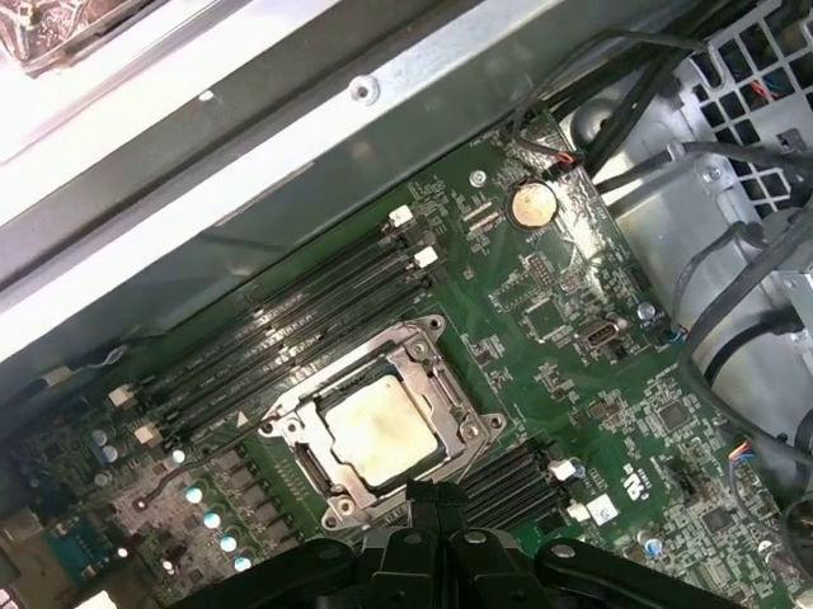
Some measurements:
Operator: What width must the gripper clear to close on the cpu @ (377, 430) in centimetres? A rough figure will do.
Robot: 4 centimetres
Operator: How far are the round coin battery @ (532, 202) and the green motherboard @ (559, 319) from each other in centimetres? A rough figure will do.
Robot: 6 centimetres
